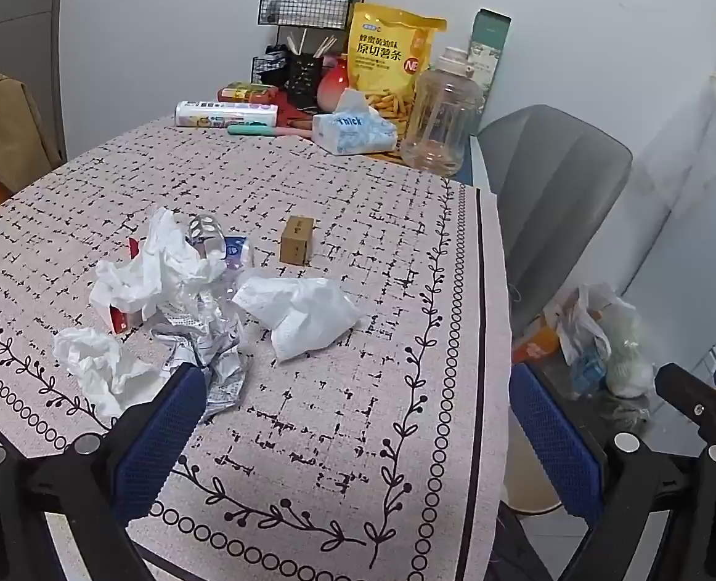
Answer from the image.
Find the distance between point column 76, row 176 and the camera.
Answer:
44.0 cm
What distance is the small brown box located at column 296, row 240 from the camera at?
Answer:
36.5 cm
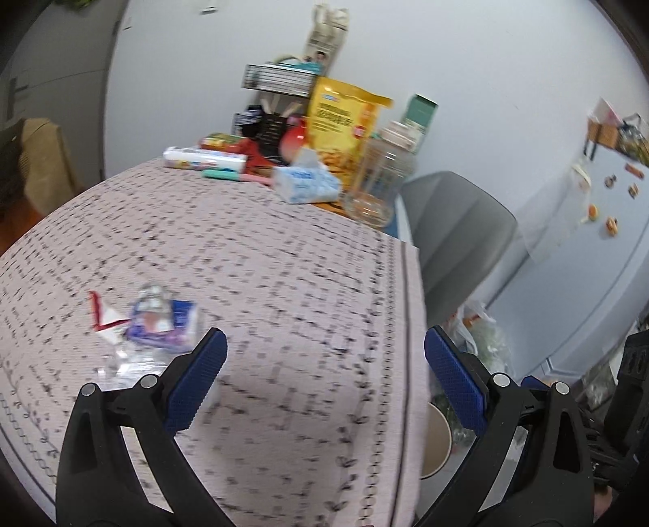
Find the distance between the black rack located at column 275, row 81 and the camera.
Answer:
67.3 cm
What distance is the pink patterned tablecloth located at column 284, row 264 from the camera at?
Answer:
35.5 cm
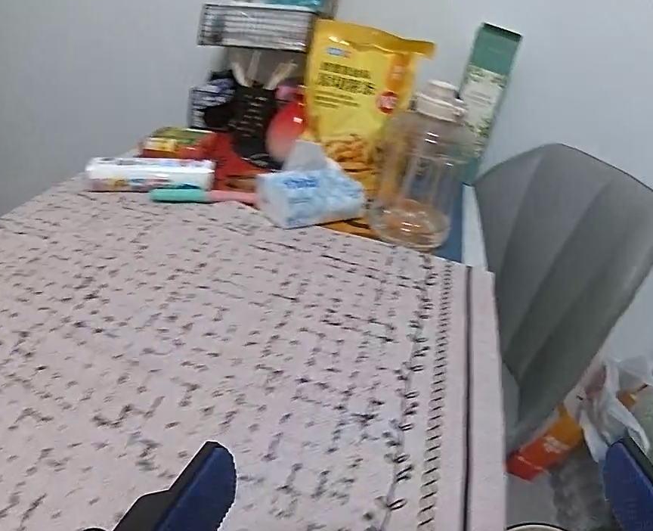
Find the distance between the patterned cloth located at column 176, row 376 and the camera.
Answer:
37.2 cm
What distance is point column 340, row 454 from the camera at?
Answer:
32.7 cm
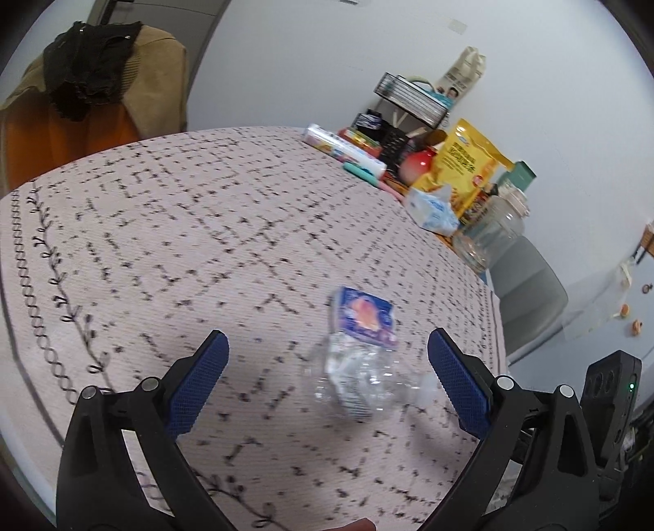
Find the distance between the tablecloth located at column 164, row 245 and the camera.
Answer:
18.9 cm
What distance is point column 467, row 408 from the camera at?
Answer:
6.7 cm
